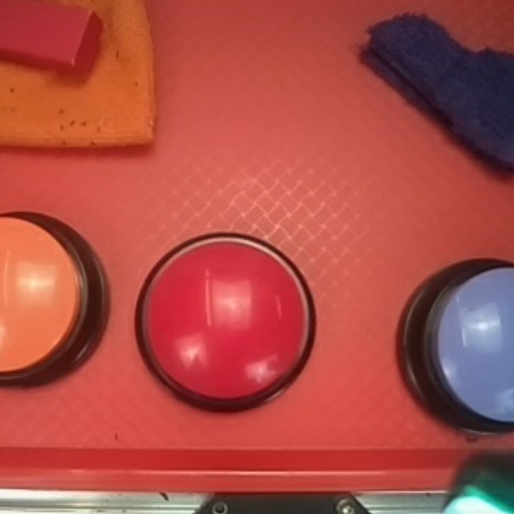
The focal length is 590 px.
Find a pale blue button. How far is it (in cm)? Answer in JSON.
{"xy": [506, 345], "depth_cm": 25.4}
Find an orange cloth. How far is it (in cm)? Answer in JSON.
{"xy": [62, 78], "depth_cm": 28.5}
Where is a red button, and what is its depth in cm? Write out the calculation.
Location: (223, 318)
Edge pixels: (163, 260), (288, 384)
Size in the image = sqrt((288 - 163)^2 + (384 - 260)^2) = 176 px
Physical size: about 8.0 cm
Depth = focal length * physical size / size in the image = 590 * 8.0 / 176 = 26.8 cm
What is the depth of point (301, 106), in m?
0.30
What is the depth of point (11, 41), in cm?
27.6
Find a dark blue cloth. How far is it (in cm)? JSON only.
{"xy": [486, 92], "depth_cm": 27.9}
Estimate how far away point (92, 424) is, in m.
0.28
